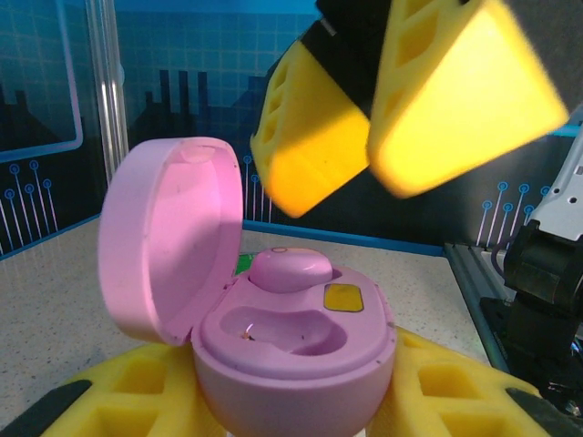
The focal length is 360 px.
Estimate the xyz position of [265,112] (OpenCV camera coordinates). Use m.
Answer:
(-0.010, -0.041, 0.139)

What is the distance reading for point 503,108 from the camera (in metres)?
0.070

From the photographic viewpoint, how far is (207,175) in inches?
3.46

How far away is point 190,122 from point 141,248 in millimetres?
760

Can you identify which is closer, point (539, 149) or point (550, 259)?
point (550, 259)

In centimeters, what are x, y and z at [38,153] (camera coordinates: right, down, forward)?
(-45.9, -11.7, 63.7)

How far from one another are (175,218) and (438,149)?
57 millimetres

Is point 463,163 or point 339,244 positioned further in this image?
point 339,244

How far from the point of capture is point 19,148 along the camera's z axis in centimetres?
60.1

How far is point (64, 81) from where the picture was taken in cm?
66.7

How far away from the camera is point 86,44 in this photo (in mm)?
701

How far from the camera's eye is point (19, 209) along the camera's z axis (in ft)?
2.010

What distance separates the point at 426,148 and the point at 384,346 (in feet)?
0.132

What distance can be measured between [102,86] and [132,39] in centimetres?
11.5

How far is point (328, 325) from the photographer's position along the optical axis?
0.227ft

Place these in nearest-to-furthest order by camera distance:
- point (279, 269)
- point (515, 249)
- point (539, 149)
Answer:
point (279, 269) → point (515, 249) → point (539, 149)

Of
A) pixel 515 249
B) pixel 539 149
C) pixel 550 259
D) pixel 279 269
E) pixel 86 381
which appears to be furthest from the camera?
pixel 539 149

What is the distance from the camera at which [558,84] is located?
71mm

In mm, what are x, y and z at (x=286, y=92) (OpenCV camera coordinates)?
(-2, -45, 128)

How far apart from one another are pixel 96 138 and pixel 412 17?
828 mm

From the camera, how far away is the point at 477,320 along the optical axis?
18.39 inches

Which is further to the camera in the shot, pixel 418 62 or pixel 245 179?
pixel 245 179
